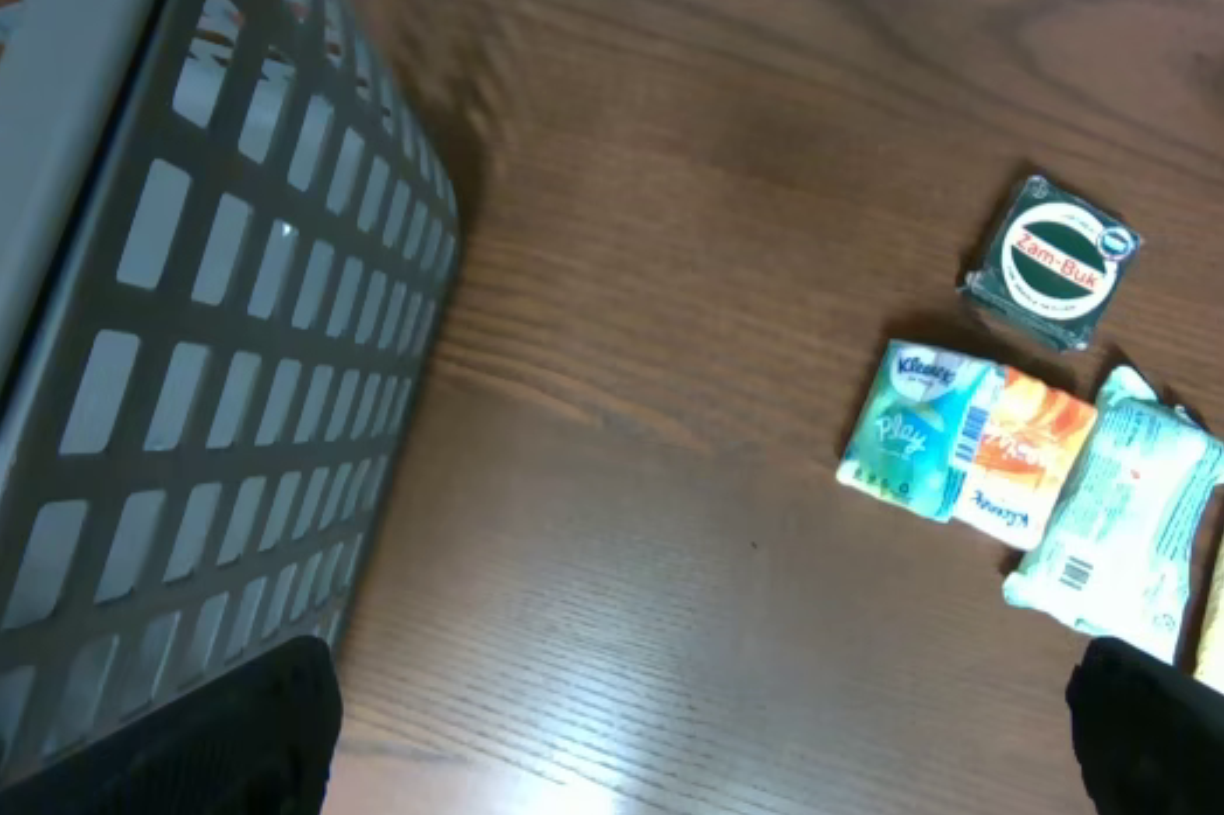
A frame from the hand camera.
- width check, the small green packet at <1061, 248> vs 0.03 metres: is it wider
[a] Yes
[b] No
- a
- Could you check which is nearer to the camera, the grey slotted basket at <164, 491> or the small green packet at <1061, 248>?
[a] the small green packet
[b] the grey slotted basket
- b
